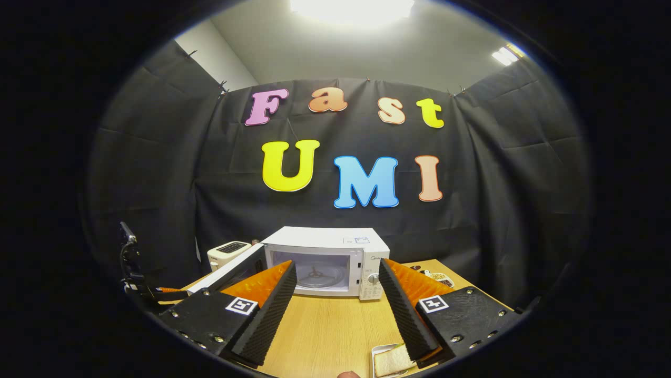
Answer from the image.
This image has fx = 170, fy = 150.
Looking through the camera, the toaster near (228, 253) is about 50.6 centimeters away.
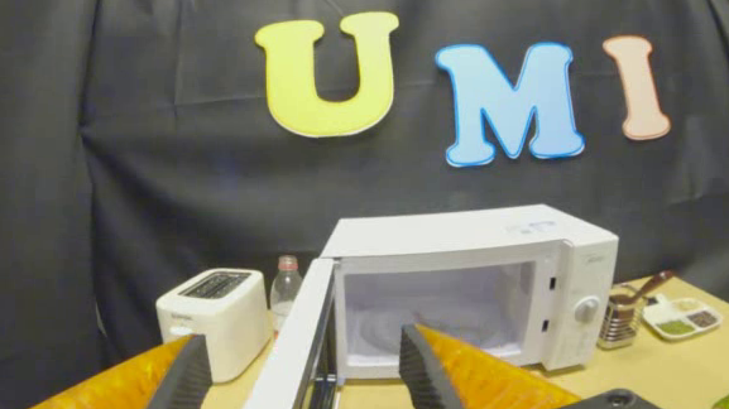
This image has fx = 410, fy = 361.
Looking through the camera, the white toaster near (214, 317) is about 59.6 centimeters away.
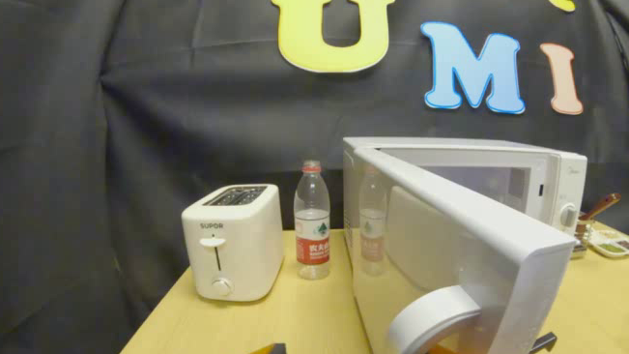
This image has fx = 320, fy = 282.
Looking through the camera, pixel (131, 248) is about 83.0 centimeters away.
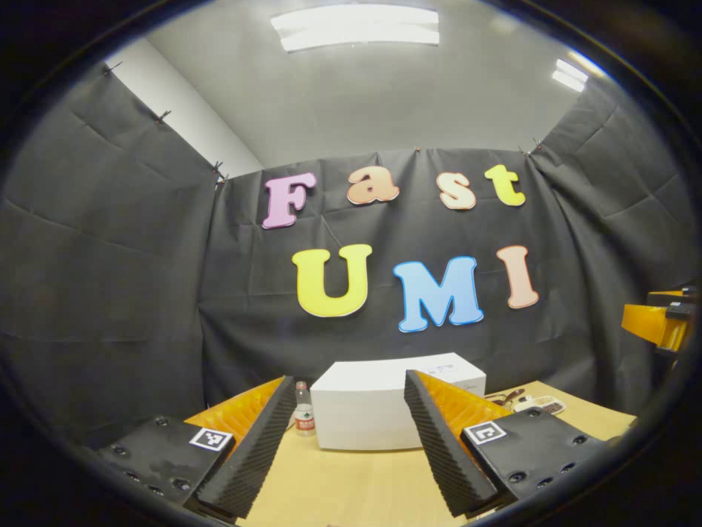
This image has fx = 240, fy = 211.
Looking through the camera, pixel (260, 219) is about 119.9 centimeters away.
